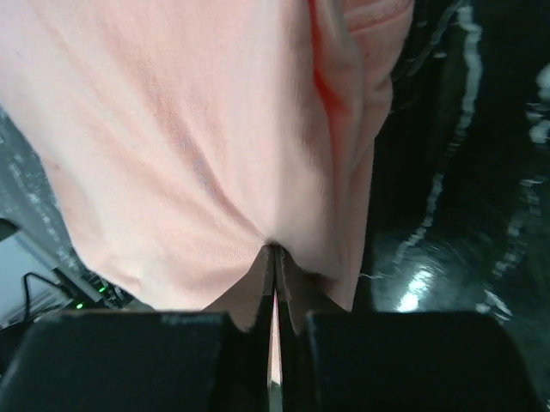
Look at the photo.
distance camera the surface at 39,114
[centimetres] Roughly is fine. 20 cm.
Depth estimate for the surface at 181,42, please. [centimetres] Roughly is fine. 12 cm.
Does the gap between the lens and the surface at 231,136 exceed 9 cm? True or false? True.
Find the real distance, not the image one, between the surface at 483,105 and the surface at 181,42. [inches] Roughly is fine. 4 in.
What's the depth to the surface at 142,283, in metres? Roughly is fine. 0.24 m.
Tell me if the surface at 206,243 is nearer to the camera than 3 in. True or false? False.
